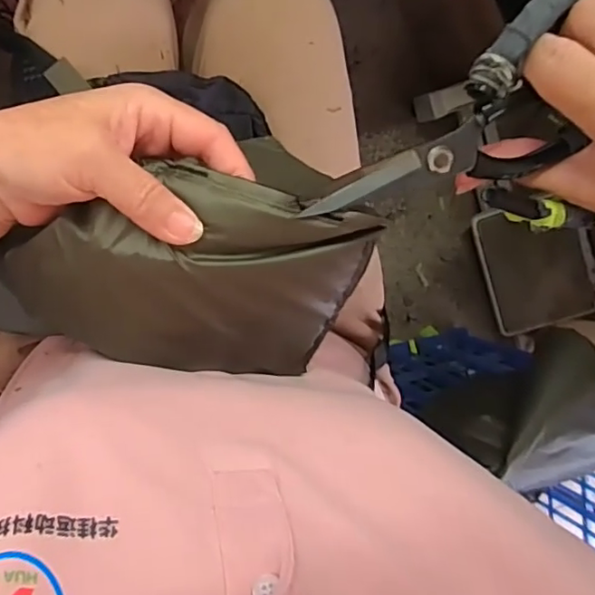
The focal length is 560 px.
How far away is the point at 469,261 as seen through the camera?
1287 millimetres

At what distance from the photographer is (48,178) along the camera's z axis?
0.220 meters

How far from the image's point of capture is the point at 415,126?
1187mm

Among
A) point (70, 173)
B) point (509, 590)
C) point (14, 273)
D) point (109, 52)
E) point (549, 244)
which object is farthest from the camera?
point (549, 244)

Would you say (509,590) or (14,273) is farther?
(14,273)

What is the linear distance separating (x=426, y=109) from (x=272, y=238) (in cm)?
97.6

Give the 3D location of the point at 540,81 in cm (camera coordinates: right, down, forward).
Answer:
(9.8, -9.2, 24.6)

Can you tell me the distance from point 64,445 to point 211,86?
29.3 centimetres

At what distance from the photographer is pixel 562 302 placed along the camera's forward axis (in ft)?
4.227

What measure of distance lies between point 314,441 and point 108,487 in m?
0.104

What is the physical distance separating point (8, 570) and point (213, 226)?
15.5 cm

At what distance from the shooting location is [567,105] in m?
0.245

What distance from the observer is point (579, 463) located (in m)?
0.810

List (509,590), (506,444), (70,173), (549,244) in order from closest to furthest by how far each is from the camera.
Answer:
(70,173) → (509,590) → (506,444) → (549,244)

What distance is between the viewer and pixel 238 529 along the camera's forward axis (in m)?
0.236

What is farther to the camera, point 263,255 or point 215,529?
point 263,255

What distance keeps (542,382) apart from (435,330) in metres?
0.499

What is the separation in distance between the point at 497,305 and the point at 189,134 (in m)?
1.115

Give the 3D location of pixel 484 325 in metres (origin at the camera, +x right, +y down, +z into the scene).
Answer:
(0.388, 0.050, 1.320)

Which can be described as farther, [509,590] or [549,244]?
[549,244]

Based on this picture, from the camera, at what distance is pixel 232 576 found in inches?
8.73

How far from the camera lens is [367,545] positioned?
0.244 m

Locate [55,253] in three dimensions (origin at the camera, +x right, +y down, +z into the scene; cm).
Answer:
(-12.1, -2.3, 25.9)
